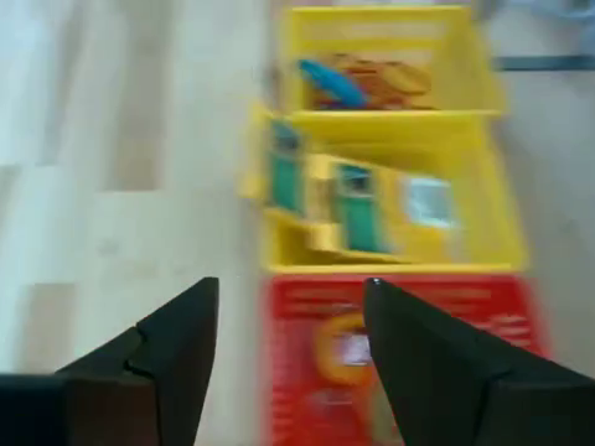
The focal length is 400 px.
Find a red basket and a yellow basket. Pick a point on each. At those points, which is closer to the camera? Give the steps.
Red basket: at (311, 419), depth ≈ 24.3 cm
Yellow basket: at (422, 36), depth ≈ 34.2 cm
Comparison: 24.3 < 34.2
Answer: red basket
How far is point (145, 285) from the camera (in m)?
0.285
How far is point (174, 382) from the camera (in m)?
0.068
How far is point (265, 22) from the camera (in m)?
0.397
